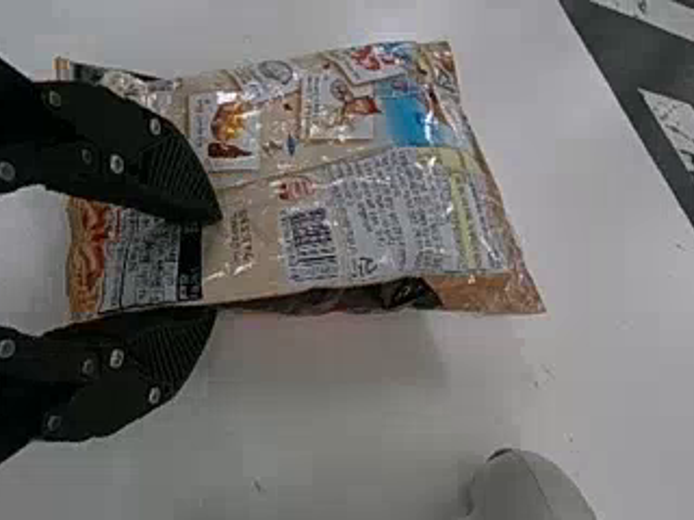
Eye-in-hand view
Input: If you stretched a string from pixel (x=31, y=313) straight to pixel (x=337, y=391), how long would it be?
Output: around 13.2 cm
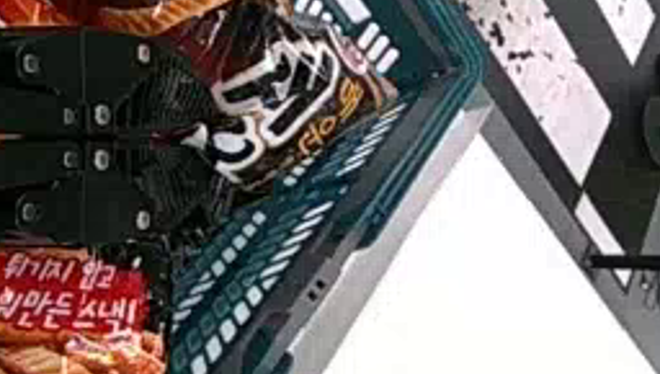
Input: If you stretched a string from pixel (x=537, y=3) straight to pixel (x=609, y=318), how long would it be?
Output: around 154.6 cm
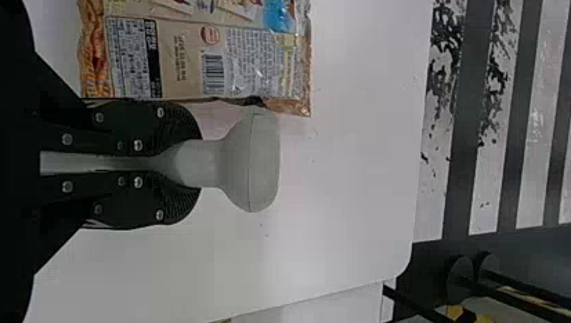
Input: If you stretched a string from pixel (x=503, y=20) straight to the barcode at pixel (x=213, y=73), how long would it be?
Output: around 257.1 cm
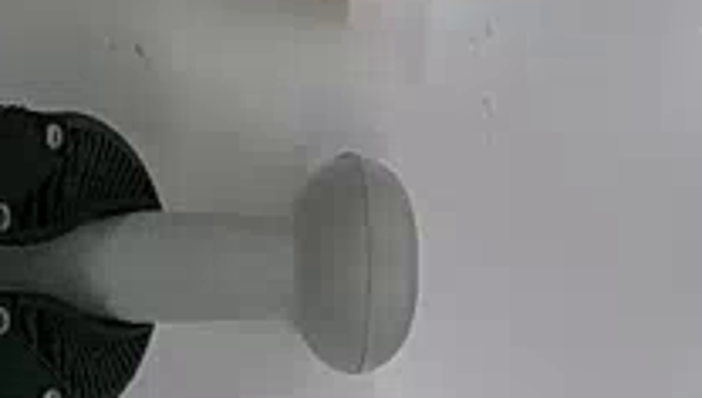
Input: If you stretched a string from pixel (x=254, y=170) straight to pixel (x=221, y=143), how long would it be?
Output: around 1.6 cm
